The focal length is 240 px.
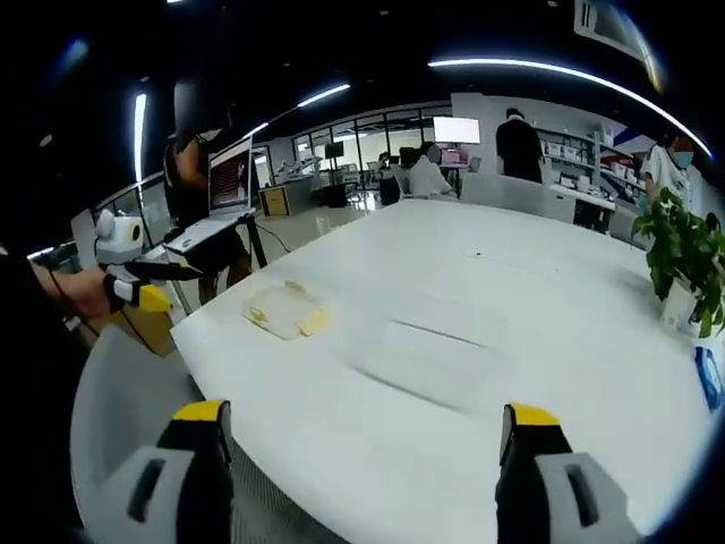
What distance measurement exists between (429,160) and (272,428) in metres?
2.765

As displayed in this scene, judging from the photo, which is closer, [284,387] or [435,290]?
[284,387]

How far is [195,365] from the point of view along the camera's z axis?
0.320 metres

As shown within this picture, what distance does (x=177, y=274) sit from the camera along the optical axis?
0.308 metres

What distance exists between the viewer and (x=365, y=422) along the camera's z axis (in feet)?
0.754

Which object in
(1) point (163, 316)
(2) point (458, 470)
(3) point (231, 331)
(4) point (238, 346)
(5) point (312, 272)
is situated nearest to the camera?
(2) point (458, 470)

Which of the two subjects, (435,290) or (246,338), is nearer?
(246,338)

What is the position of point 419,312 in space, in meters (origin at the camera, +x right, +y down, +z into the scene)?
(0.091, 0.034, 0.379)

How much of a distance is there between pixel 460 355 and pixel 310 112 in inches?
244.33

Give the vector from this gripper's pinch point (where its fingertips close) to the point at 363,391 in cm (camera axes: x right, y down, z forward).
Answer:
(-1.2, 6.3, 13.8)

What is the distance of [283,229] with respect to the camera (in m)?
3.844

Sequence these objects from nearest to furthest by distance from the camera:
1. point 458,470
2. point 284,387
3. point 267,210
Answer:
point 458,470 < point 284,387 < point 267,210

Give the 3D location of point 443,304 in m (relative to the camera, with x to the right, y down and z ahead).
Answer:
(0.135, 0.022, 0.389)

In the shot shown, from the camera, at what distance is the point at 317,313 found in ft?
1.337

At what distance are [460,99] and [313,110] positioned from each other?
10.898ft

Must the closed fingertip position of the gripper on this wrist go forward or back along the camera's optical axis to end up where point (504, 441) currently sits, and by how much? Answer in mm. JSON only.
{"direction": "back", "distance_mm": 51}

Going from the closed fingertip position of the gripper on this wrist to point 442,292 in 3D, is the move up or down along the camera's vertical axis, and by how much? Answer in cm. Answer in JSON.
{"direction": "up", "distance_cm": 5.2}

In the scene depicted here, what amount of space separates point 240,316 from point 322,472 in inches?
13.70

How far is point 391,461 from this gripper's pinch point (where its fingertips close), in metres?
0.124

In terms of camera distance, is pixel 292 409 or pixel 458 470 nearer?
pixel 458 470

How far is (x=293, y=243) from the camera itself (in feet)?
10.262

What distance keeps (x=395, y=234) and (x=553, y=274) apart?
0.469 meters

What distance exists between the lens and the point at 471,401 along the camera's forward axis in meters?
0.228

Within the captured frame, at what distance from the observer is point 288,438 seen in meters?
0.217

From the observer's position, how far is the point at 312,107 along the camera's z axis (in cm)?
416.7

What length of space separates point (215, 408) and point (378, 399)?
0.202 meters

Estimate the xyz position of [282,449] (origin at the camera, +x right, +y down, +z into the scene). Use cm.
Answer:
(-8.7, 16.9, 20.4)
